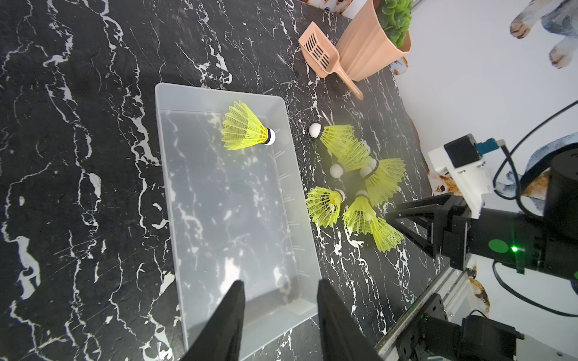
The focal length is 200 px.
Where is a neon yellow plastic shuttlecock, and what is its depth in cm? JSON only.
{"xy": [243, 131], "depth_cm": 28.4}
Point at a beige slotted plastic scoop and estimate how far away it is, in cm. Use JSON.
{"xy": [320, 51], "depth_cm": 47.3}
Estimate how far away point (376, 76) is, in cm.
59.1
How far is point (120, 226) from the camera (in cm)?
22.3
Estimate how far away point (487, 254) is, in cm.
23.2
